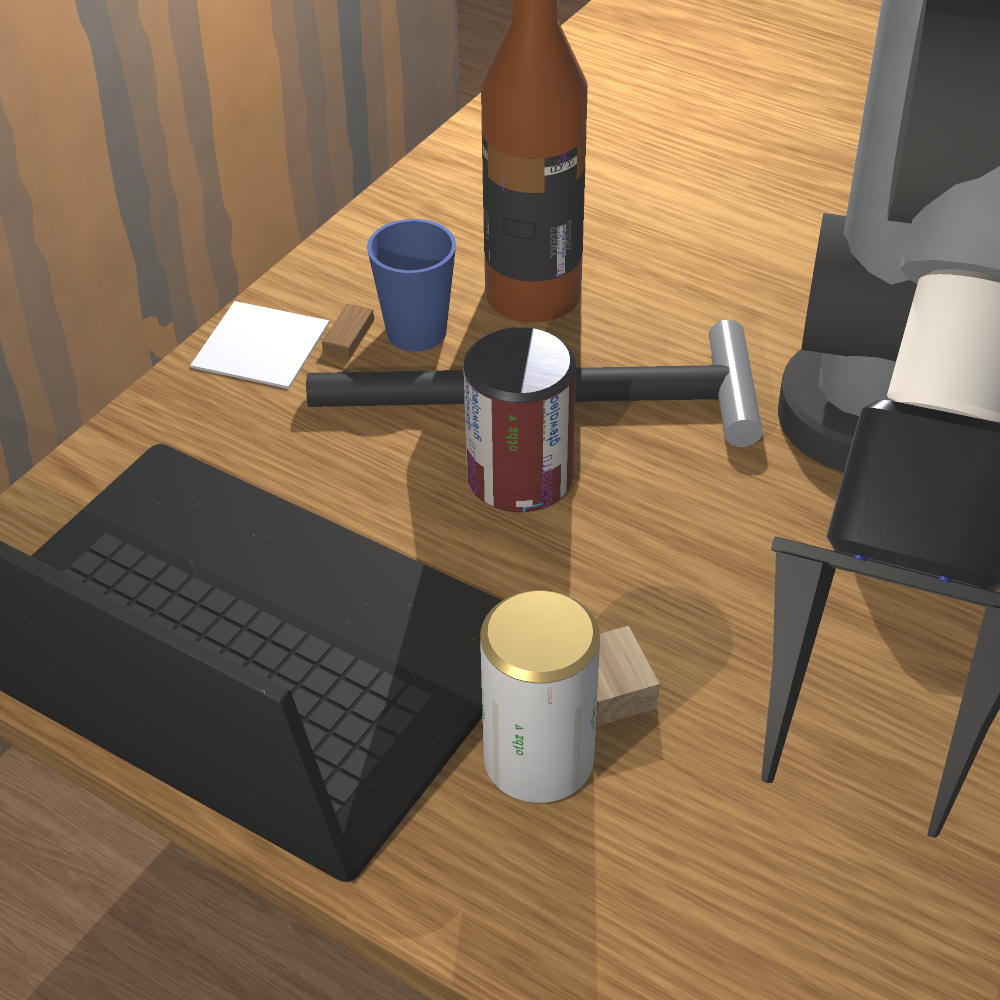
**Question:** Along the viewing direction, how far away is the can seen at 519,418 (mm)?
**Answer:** 1089

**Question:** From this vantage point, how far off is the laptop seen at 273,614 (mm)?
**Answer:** 1079

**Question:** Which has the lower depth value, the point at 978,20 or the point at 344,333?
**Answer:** point at 978,20

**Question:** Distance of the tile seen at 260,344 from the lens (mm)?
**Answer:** 1281

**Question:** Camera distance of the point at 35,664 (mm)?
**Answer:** 963

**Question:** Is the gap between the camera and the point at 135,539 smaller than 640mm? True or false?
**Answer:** false

